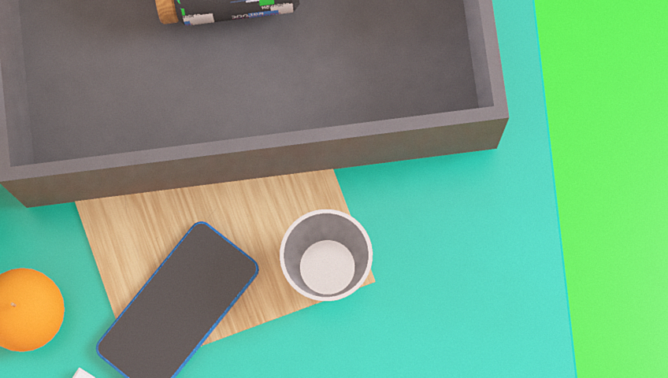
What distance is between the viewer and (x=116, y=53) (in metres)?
1.493

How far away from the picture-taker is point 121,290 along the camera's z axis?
4.779ft

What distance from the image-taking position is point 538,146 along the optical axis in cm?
147.7

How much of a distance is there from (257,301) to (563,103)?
1040 millimetres

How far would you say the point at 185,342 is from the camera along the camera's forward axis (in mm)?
1440

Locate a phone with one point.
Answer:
[178,305]

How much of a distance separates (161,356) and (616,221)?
3.518 feet

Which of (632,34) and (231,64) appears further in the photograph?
(632,34)

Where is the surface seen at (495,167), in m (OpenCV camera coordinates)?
(0.137, -0.018, 1.474)

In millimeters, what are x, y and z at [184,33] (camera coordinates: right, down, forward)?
(-128, -133, 1495)

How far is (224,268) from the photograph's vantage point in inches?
57.12

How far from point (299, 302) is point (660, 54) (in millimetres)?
1106

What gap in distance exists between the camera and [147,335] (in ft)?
4.730

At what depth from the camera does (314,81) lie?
148.6 centimetres

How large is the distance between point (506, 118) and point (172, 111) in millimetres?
298

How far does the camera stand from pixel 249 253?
1.461m

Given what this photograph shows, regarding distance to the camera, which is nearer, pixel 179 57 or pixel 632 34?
pixel 179 57
